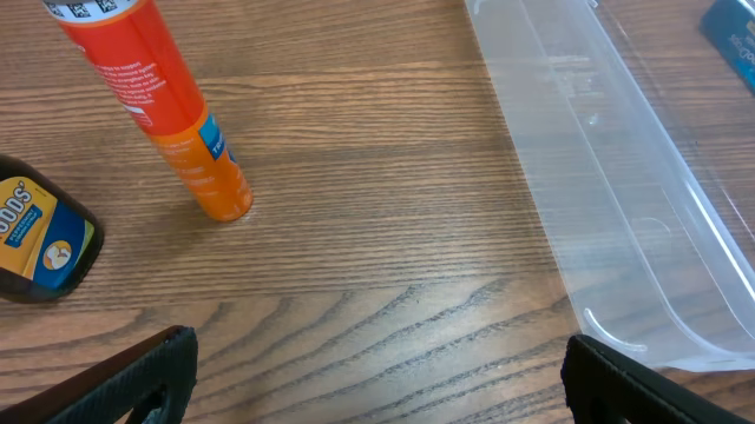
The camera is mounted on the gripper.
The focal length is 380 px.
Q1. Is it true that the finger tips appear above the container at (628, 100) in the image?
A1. No.

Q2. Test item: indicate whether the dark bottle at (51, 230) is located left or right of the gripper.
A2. In this image, the dark bottle at (51, 230) sits on the gripper's left.

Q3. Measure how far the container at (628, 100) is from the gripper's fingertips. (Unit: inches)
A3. The distance separating the container at (628, 100) from the fingertips is 10.4 in.

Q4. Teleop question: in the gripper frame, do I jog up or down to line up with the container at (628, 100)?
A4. For pointing at the container at (628, 100), the required vertical shift in the gripper frame is up.

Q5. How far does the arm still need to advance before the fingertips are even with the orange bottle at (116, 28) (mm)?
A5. The forward distance from the fingertips along the gripper's axis to the orange bottle at (116, 28) is 61 mm.

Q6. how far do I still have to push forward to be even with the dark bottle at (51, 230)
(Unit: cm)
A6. The axial distance from the jaws to the dark bottle at (51, 230) is 8.1 cm.

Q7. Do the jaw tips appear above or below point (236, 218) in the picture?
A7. In the picture, the jaw tips are below point (236, 218).

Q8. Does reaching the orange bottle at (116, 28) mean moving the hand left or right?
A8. To center on the orange bottle at (116, 28), the arm must translate left.

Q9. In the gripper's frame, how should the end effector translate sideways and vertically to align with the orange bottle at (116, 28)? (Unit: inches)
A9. To line the gripper up with the orange bottle at (116, 28) in its own frame, it should move 3.2 in to the left and 2.8 in up.

